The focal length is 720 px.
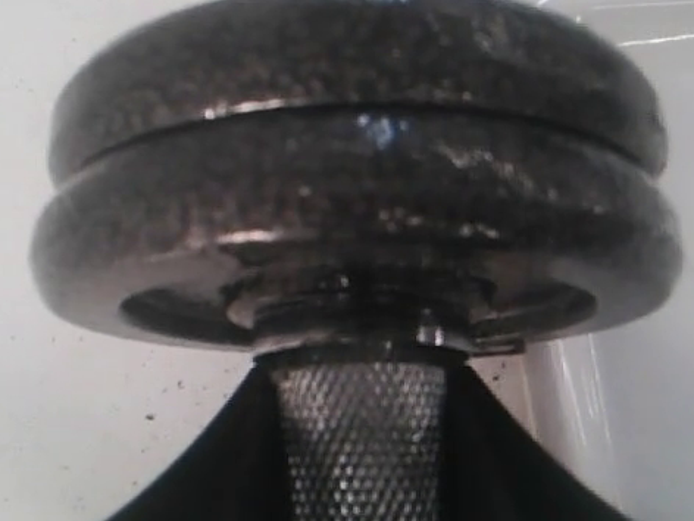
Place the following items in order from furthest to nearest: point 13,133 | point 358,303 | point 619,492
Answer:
point 13,133 → point 619,492 → point 358,303

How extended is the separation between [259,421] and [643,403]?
0.108 metres

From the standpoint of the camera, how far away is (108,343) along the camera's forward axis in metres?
0.171

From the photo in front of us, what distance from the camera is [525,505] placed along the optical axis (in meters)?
0.074

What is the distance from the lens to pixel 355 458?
0.087 meters

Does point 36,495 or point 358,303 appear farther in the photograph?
point 36,495

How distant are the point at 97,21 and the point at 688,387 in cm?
17.8

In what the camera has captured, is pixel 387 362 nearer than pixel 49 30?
Yes

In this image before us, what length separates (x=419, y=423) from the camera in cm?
8.9

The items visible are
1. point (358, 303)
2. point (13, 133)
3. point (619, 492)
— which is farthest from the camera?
point (13, 133)

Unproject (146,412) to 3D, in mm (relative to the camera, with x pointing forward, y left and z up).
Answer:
(165, 45, -34)

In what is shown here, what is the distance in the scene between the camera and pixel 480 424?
0.089 meters

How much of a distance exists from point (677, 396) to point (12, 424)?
5.82 inches

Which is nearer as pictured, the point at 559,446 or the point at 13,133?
the point at 559,446

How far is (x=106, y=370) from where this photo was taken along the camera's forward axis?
6.64 inches

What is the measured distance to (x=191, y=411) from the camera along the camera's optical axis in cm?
16.5

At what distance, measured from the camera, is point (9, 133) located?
189 millimetres

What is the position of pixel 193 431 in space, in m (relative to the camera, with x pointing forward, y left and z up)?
(0.164, 0.034, -0.038)

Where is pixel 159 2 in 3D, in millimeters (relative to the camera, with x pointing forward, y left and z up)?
(203, 53, 73)

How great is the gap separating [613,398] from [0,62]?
178 millimetres

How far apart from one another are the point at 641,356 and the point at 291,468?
10.6 cm

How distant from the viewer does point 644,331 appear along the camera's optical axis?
0.169 metres
